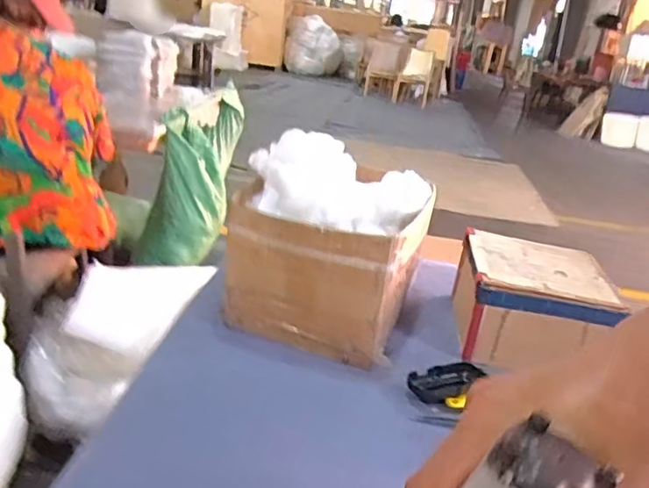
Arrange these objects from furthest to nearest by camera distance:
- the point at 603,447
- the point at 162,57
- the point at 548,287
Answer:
the point at 162,57 > the point at 548,287 > the point at 603,447

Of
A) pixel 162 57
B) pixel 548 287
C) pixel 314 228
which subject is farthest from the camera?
pixel 162 57

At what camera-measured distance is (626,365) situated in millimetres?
269

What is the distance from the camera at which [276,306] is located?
2.676 ft

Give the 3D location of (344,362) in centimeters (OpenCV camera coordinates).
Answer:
(2.7, 16.5, 81.2)

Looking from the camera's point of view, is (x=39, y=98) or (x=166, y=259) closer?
(x=39, y=98)

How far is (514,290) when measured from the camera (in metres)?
0.813

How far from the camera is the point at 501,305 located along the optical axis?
818 millimetres

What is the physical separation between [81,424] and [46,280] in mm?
406

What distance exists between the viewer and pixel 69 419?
1.470 m

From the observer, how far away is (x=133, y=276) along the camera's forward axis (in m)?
1.760

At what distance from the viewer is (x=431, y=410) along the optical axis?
73.0cm

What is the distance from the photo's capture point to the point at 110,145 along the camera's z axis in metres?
1.875

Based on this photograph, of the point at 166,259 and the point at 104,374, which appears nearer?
the point at 104,374

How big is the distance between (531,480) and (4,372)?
1.427m

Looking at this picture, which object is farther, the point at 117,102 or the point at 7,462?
the point at 117,102

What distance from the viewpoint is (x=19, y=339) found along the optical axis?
1503mm

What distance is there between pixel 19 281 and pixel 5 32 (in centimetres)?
63.7

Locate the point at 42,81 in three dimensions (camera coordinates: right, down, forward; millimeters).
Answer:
(-755, -436, 1571)

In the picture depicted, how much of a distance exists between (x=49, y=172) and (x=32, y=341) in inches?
18.28

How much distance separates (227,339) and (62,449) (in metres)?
1.009

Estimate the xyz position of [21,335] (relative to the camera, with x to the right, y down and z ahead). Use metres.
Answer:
(-0.779, 0.236, 1.508)

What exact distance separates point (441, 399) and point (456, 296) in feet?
0.904
